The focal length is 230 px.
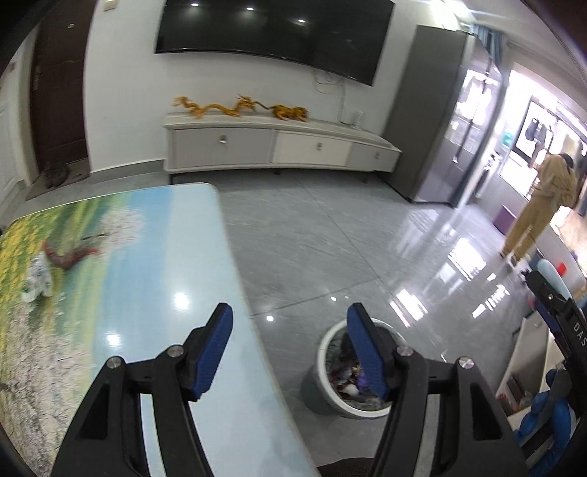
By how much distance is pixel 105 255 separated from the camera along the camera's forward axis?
248 millimetres

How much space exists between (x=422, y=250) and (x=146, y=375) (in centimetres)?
153.2

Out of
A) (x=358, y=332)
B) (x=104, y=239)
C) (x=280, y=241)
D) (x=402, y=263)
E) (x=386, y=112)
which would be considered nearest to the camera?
(x=358, y=332)

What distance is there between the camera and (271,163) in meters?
1.352

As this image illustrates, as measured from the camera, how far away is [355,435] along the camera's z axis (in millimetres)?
487

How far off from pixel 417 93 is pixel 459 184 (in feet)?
3.765

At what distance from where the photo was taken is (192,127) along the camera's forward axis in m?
0.960

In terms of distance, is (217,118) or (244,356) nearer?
(244,356)

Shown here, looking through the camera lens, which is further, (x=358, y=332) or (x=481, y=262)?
(x=481, y=262)

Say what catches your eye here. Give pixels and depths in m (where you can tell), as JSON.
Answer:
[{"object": "reddish-brown scrap", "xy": [65, 262]}, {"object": "round white bin", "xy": [323, 371], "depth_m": 0.396}, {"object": "crumpled white wrapper", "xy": [37, 284]}]

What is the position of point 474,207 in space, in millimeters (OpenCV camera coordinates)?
(2826, -612, 2582)

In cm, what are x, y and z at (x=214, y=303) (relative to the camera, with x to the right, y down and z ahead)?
(-8.9, 6.5, 24.7)

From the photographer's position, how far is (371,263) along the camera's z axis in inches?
42.41

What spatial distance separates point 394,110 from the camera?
164.7 cm

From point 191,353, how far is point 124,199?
0.412m

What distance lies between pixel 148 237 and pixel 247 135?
1039 mm

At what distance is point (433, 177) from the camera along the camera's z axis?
5.314 ft

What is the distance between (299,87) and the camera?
128.1 cm
